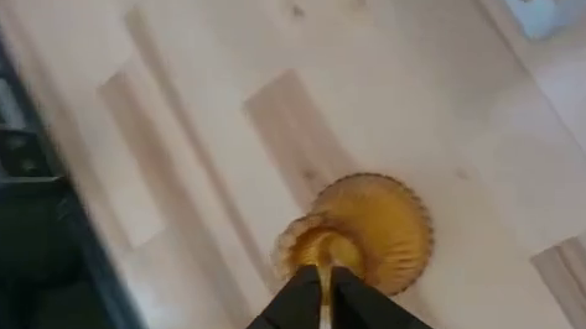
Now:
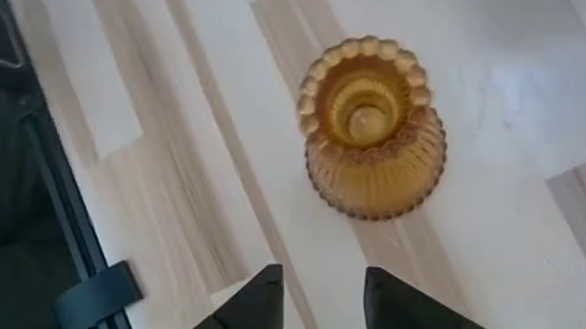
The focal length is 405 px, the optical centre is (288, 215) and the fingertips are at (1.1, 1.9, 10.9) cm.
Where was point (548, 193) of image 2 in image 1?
[533, 271]
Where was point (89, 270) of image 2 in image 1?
out of view
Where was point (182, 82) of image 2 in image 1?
[193, 179]
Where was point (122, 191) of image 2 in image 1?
[155, 276]
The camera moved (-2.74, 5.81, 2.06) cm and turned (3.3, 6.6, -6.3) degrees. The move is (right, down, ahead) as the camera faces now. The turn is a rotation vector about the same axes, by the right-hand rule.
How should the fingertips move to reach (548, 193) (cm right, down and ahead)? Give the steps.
Same point in image 1: (533, 271)
Lens distortion: small
With the camera's turn undone = (533, 271) rotated by (-3.3, -6.6, 6.3) degrees = (467, 314)
Shift in y = 314 - 193 = 121 px
Pixels from centre = 314 - 215 = 99 px
Depth = (focal length × move down - pixels from centre × move ahead) / shift = (405 × 5.81 - 99 × 2.06) / 121 = (2353.05 - 203.94) / 121 = 2149.11 / 121 = 17.8 cm
Right of the camera = (x - centre x) × depth / focal length = (548 - 288) × 17.8 / 405 = 11.4 cm
Down from the camera = (y - centre y) × depth / focal length = (193 - 215) × 17.8 / 405 = -1.0 cm
Offset = (right, down, depth) - fingertips = (11.4, -1.0, 17.8) - (1.1, 1.9, 10.9) = (10.3, -2.9, 6.9) cm
If I closed now, would that point be between the fingertips? no
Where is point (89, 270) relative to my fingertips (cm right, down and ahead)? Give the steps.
Same point in image 1: out of view, so can't triangulate
Depth by eye ≈ 24.1 cm
Right of the camera = (x - centre x) × depth / focal length = (89 - 288) × 24.1 / 405 = -11.8 cm
Down from the camera = (y - centre y) × depth / focal length = (270 - 215) × 24.1 / 405 = 3.3 cm
Offset = (right, down, depth) - fingertips = (-11.8, 3.3, 24.1) - (1.1, 1.9, 10.9) = (-12.9, 1.4, 13.2) cm
If I closed now, would that point be between the fingertips? no
